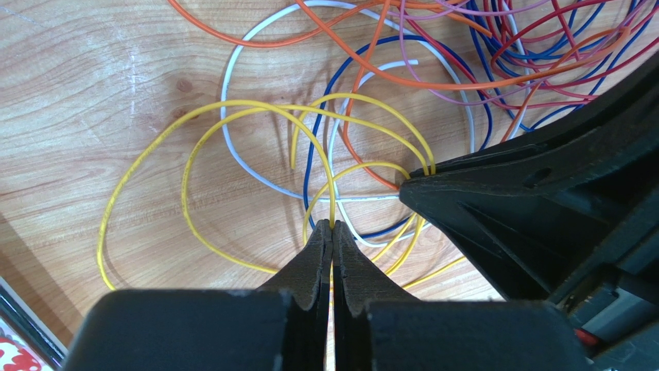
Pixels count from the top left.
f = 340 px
Of the point at <615, 266> and the point at <331, 97>, nearest the camera position is the point at <615, 266>.
The z-distance from the camera to the point at <637, 117> is 0.07 m.
The point at <350, 142> appears at a camera distance of 0.16 m.
The point at <615, 266> lies at a distance from the point at <637, 117> of about 0.04 m.
From the point at <633, 178> to the point at <343, 216> it is 0.12 m.
Of the point at <89, 269> and the point at <633, 178>, nearest the camera position is the point at <633, 178>.
Relative to the camera, the point at <343, 216> sits at a depth of 0.17 m.
